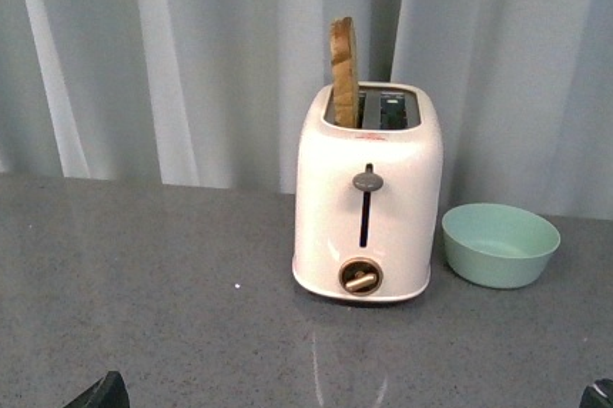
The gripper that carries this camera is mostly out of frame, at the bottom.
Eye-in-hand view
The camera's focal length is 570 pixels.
> Follow the gripper's pointing line: does it get within 4cm of the toaster? Write 1 for yes and 0 for no.
0
